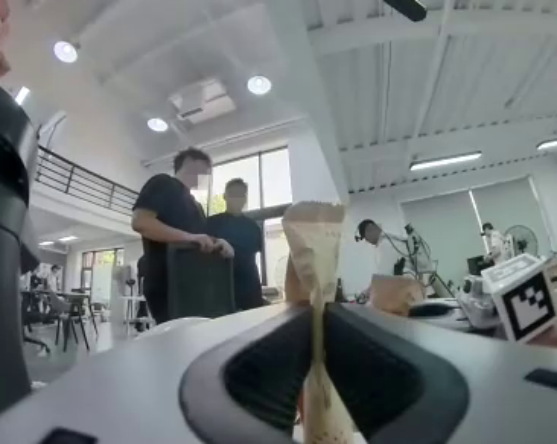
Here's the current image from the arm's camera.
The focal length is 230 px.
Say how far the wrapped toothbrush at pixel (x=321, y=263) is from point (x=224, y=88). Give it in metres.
5.41 metres
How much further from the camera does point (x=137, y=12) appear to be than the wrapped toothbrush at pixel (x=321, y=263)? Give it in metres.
2.76 metres
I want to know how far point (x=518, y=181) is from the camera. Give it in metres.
3.54 metres
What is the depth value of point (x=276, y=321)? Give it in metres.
0.09 metres
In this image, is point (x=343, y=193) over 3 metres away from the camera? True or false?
True
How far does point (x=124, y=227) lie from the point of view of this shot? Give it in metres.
5.38 metres
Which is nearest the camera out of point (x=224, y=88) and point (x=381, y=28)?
Point (x=381, y=28)
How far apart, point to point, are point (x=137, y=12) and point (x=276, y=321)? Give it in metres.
5.31 metres
